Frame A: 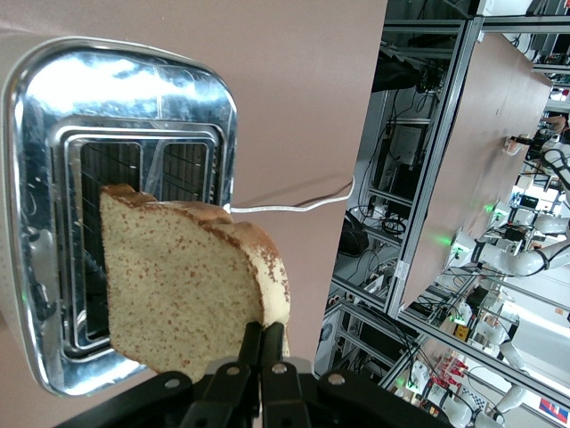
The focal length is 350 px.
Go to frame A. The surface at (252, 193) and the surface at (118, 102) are 37.7 cm apart.
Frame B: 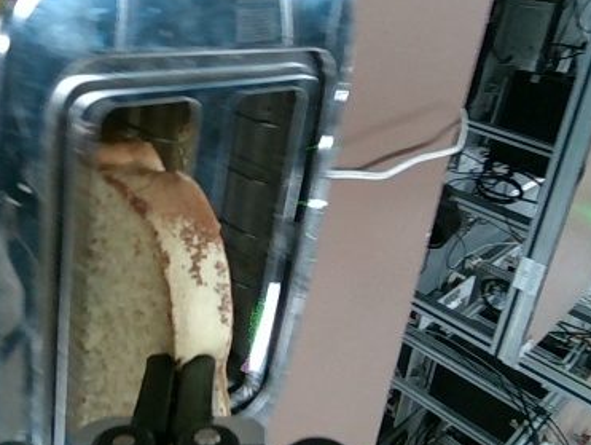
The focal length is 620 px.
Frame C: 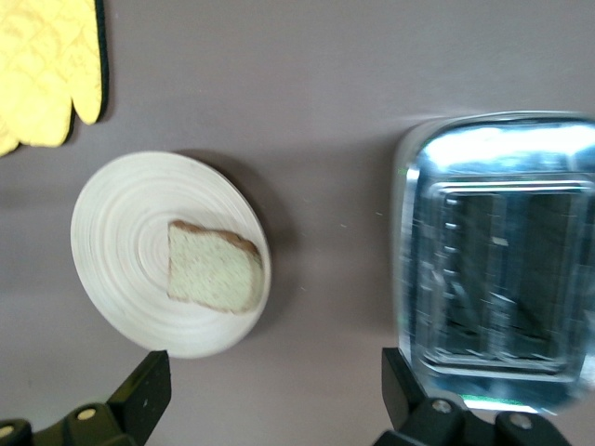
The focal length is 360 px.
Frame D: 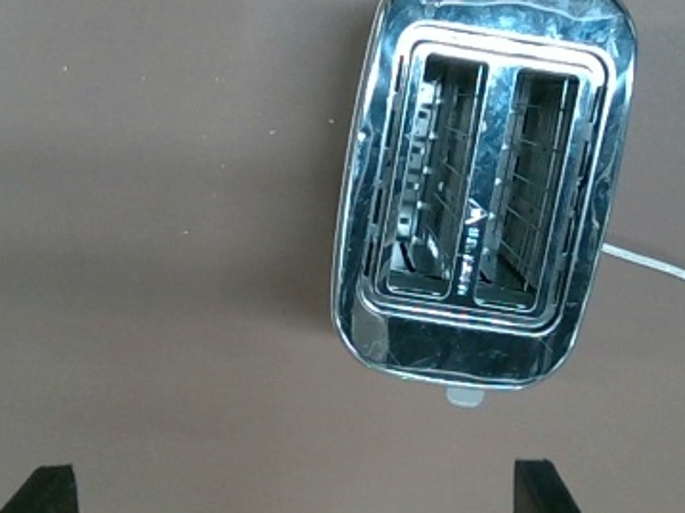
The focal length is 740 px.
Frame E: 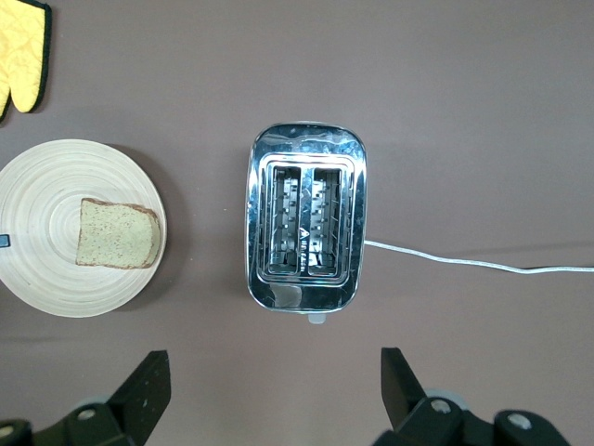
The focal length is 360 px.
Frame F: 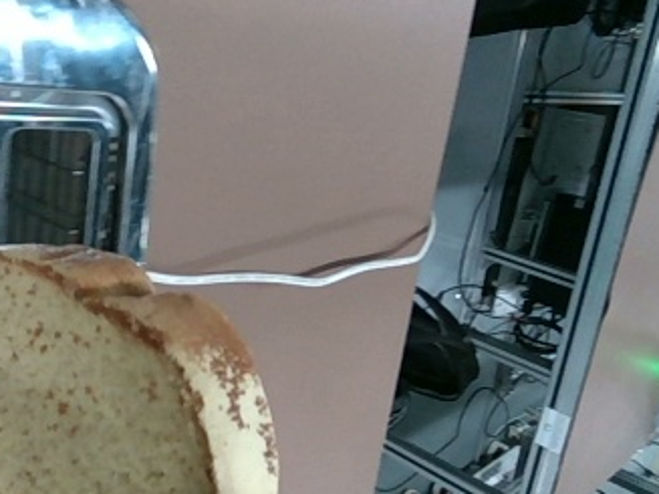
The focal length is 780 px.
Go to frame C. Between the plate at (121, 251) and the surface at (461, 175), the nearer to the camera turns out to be the surface at (461, 175).
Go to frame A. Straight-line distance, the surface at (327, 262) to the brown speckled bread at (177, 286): 67.9 cm.
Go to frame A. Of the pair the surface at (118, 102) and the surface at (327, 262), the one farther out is the surface at (327, 262).
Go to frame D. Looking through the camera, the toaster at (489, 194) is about 42.5 cm away.
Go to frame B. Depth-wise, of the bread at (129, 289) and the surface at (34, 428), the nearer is the bread at (129, 289).
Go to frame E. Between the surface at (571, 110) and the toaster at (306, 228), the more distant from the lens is the surface at (571, 110).
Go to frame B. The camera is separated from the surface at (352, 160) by 62.5 cm.
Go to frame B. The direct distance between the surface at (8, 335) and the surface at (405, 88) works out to 54.3 cm.
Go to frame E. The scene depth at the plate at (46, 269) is 64.7 cm.
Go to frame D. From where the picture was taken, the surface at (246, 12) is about 57.4 cm away.
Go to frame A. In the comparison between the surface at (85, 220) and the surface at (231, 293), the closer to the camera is the surface at (231, 293).
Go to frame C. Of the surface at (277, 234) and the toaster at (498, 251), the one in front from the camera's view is the toaster at (498, 251).
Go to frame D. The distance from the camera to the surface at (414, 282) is 44.4 cm.
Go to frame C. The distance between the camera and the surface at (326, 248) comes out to 49.3 cm.
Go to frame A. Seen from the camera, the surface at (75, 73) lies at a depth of 18.0 cm.
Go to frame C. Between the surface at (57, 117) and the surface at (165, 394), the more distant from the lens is the surface at (57, 117).
